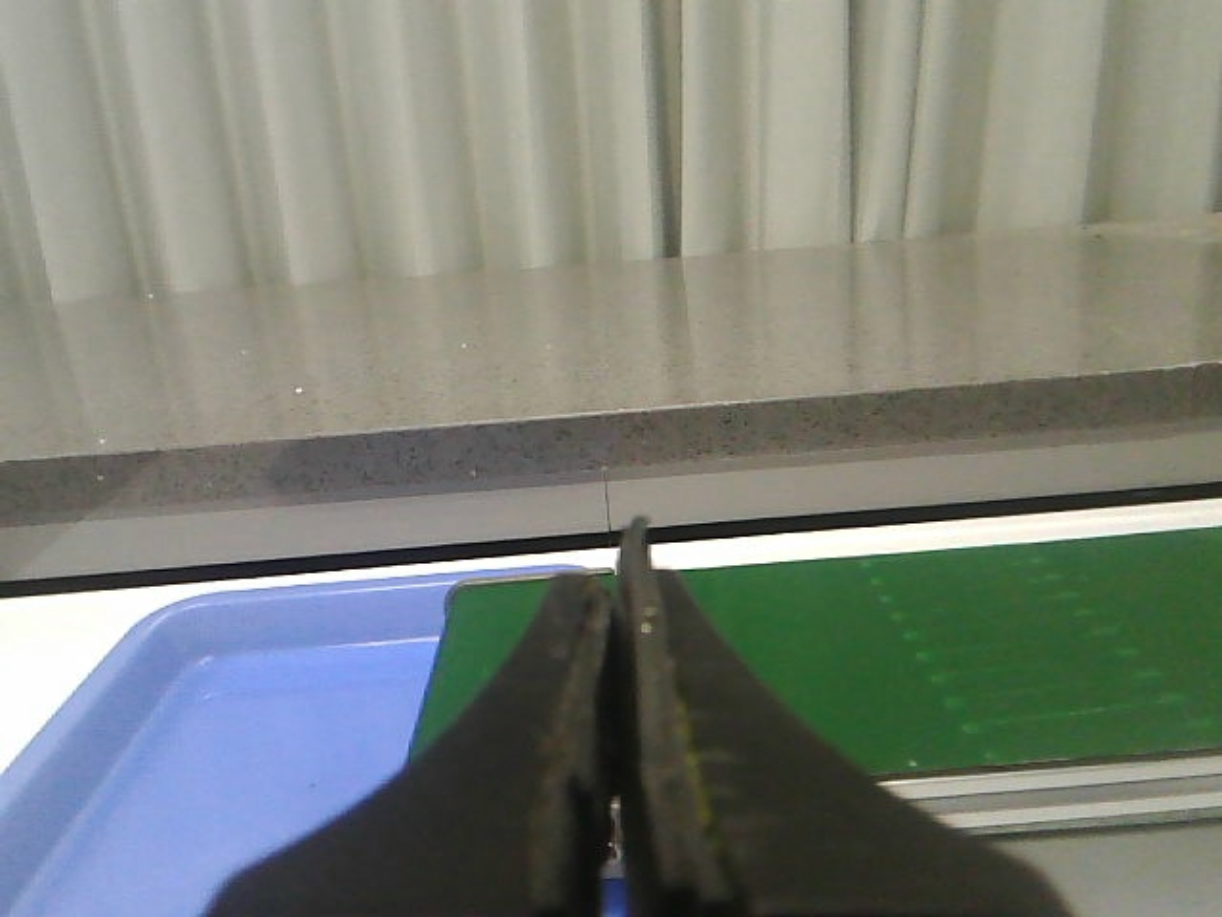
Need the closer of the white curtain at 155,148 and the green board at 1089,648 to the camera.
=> The green board
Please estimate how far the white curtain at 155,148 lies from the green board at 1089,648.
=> 1088mm
